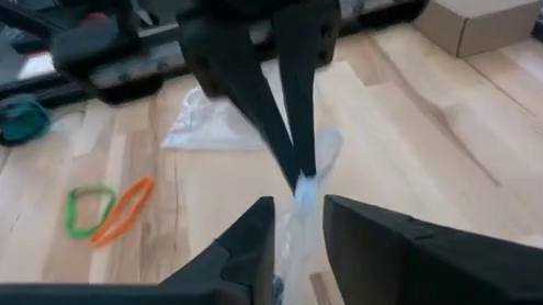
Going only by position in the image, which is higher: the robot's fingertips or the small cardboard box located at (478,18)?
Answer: the small cardboard box located at (478,18)
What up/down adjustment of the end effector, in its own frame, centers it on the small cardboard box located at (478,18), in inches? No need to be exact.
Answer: up: 2
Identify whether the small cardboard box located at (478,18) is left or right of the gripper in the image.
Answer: right
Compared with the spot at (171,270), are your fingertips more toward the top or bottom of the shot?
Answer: top
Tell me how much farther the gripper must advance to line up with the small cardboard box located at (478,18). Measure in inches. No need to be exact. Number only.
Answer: 13
